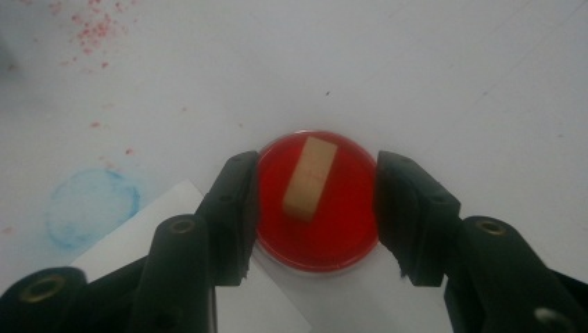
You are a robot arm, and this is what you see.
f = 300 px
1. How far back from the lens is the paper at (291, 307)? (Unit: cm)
15.1 cm
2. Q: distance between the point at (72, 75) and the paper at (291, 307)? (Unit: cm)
19.8 cm
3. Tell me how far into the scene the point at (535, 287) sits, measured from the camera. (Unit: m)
0.053 m
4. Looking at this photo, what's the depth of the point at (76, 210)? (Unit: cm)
16.3 cm
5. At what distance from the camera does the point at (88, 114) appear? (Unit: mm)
185 mm
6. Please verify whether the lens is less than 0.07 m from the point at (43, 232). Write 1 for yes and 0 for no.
0
